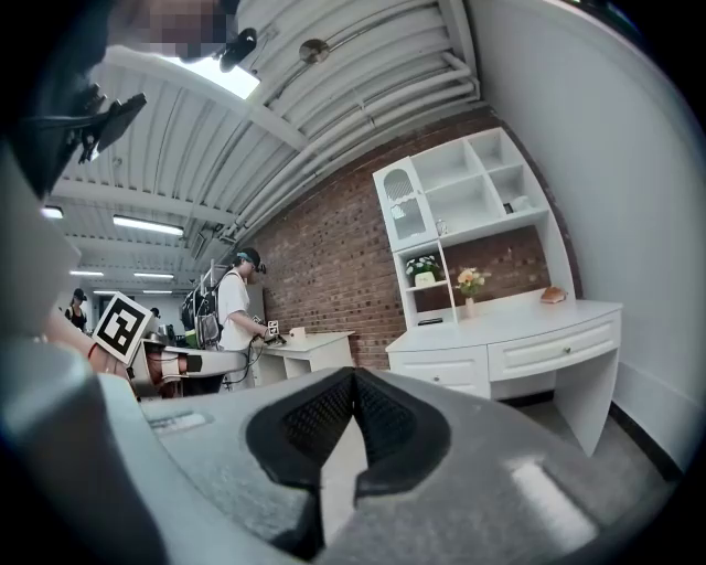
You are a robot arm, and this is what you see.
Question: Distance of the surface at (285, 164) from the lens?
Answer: 187.0 cm

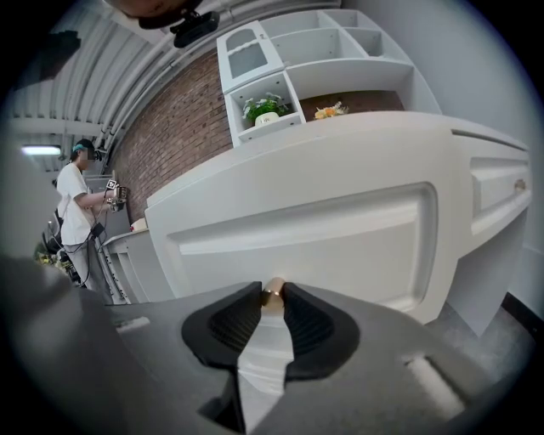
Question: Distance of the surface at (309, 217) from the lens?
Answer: 10.8 cm

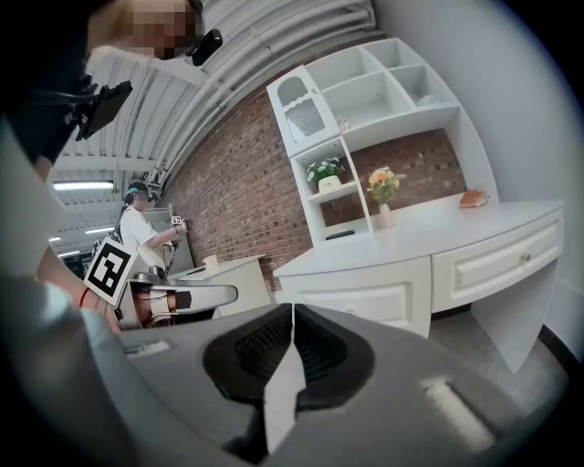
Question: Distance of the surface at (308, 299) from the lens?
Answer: 35.9 cm

